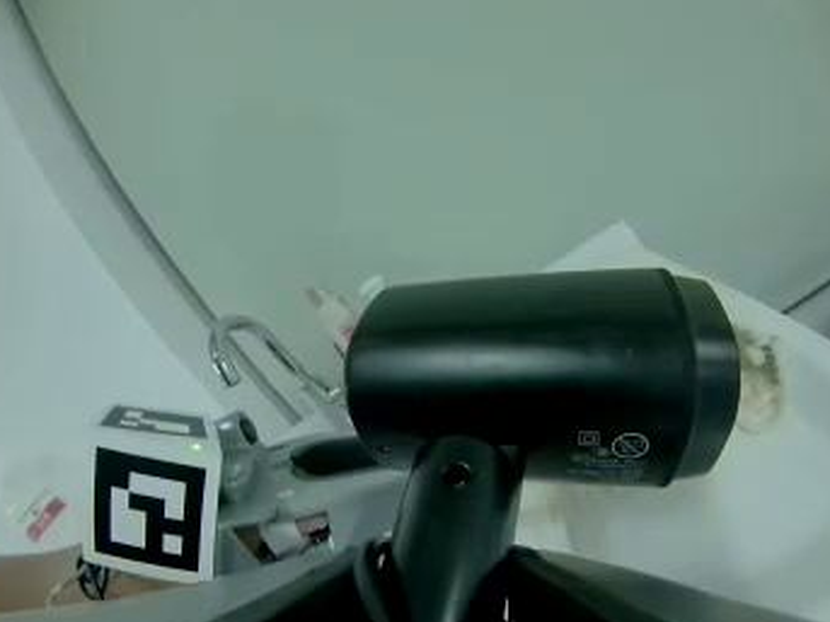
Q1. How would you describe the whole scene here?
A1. A black hair dryer fills the middle of the view, held by a gripper at the bottom edge. Behind it are a plain grey-green area, a curved silver faucet and a white surface with a brownish patch on the right. On the left, a white cube carries square black-and-white markers.

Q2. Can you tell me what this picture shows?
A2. A black hair dryer is held up close to the camera, with a white surface, a curved metal faucet and a cube with a black-and-white marker behind it.

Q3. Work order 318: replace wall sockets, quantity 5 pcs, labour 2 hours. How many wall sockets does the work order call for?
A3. It calls for 5 pcs.

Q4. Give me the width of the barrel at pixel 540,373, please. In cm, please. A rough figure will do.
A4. Approx. 6 cm.

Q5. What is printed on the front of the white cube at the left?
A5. A square black-and-white marker pattern is on the front of the cube.

